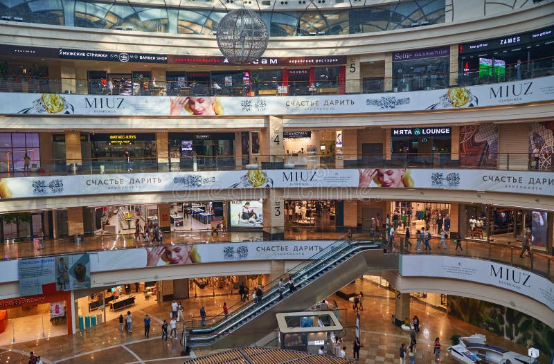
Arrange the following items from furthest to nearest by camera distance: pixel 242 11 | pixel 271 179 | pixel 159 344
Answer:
pixel 271 179
pixel 159 344
pixel 242 11

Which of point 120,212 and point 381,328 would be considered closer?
point 381,328

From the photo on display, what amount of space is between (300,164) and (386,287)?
35.5 feet

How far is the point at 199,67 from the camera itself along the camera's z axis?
30.1m

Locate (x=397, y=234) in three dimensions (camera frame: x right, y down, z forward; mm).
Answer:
(7143, 3132, 26328)

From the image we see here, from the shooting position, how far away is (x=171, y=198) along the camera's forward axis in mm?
26359

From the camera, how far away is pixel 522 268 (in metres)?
19.7

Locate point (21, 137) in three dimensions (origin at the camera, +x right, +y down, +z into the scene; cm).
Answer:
(-1581, -276, 2752)

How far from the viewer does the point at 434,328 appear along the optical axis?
24344mm

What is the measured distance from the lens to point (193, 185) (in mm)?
26250

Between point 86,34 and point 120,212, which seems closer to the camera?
point 86,34

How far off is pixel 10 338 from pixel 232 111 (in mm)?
17079

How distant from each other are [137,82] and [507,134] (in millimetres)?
21324

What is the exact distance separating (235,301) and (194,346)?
7.16 m

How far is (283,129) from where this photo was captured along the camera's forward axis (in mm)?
29719

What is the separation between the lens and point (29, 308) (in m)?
25.8

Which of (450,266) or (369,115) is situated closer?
(450,266)

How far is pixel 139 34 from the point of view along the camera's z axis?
2664cm

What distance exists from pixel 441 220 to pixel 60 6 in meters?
26.0

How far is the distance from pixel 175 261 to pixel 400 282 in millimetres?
12510

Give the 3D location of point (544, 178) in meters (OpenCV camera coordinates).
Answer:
(11.79, -0.14, 19.62)

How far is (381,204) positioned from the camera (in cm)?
3025

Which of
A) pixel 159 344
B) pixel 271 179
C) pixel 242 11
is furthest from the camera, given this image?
pixel 271 179
